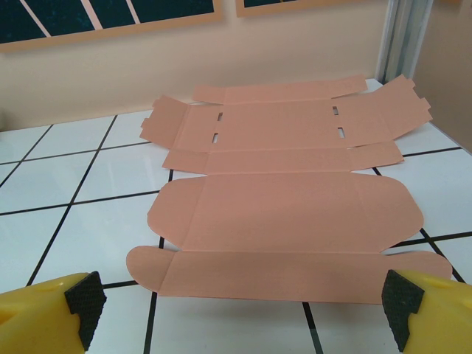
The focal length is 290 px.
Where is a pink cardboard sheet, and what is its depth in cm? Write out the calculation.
Position in the image: (287, 199)
Endpoints: (148, 212), (421, 212)
Size in the image = 421 − 148 = 273 px
True size ≈ 22.2 cm
Distance = focal length × true size / size in the image = 290 × 22.2 / 273 = 23.6 cm
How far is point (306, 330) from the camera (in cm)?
17.1
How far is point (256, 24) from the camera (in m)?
0.419
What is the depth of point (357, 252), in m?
0.207
